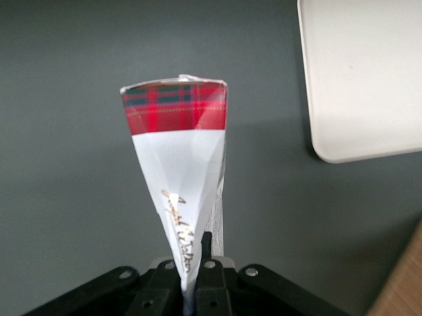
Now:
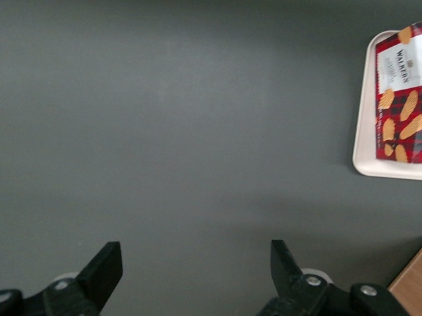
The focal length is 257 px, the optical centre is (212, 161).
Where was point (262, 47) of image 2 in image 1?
[171, 32]
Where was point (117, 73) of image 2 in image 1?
[18, 106]
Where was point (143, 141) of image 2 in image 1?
[72, 176]
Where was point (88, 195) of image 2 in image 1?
[34, 247]
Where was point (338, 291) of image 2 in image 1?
on the gripper
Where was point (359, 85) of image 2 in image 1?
[301, 49]
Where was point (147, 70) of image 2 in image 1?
[49, 94]
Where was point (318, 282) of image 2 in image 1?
on the gripper
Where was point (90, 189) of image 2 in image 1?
[34, 241]
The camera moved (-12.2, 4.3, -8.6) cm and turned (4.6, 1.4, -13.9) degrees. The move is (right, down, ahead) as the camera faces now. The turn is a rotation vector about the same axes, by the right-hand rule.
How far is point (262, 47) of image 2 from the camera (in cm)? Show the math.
Same point in image 1: (171, 32)
Lens distortion: small
With the camera's turn undone = (171, 32) rotated by (-4.6, -1.4, 13.9) degrees = (195, 50)
Parallax in x = 195 - 262 = -67 px
Pixels from centre = 195 - 212 = -17 px
Depth = (focal length * move right - pixels from centre * move ahead) / parallax = (257 * (-12.2) - (-17) * (-8.6)) / (-67) = (-3135.4 - 146.2) / (-67) = -3281.6 / (-67) = 49.0 cm
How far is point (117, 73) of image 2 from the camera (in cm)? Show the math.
Same point in image 1: (18, 106)
Lens distortion: small
With the camera's turn undone = (18, 106) rotated by (-4.6, -1.4, 13.9) degrees = (29, 81)
Parallax in x = 29 - 117 = -88 px
Pixels from centre = 29 - 212 = -183 px
Depth = (focal length * move right - pixels from centre * move ahead) / parallax = (257 * (-12.2) - (-183) * (-8.6)) / (-88) = (-3135.4 - 1573.8) / (-88) = -4709.2 / (-88) = 53.5 cm
